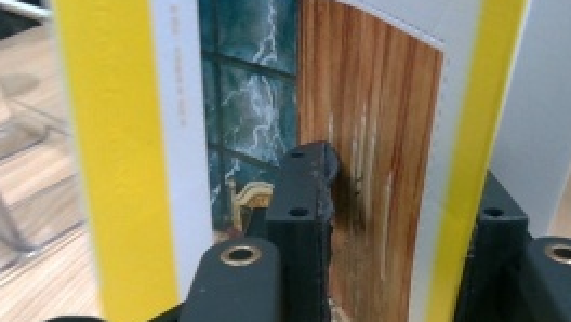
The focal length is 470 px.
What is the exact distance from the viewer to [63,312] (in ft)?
0.747

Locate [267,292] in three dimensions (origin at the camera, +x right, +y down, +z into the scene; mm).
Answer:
(-3, 19, 67)

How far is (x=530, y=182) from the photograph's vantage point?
101mm

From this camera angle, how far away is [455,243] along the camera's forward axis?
0.262 feet

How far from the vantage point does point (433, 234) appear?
0.272 ft

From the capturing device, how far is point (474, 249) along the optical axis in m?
0.079

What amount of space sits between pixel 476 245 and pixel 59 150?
32.5cm

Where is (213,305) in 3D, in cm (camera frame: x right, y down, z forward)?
(-1.0, 2.0, 6.5)

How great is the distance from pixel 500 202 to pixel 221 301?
0.052 metres

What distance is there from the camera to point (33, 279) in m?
0.245

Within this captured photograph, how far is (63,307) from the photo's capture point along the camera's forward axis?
23.0cm

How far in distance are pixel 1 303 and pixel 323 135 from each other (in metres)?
0.203

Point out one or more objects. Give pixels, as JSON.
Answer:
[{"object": "book", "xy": [256, 76]}]

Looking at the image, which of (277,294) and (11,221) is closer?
(277,294)

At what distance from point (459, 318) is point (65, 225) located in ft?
0.803

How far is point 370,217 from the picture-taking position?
0.315 feet

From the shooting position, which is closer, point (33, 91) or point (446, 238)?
point (446, 238)
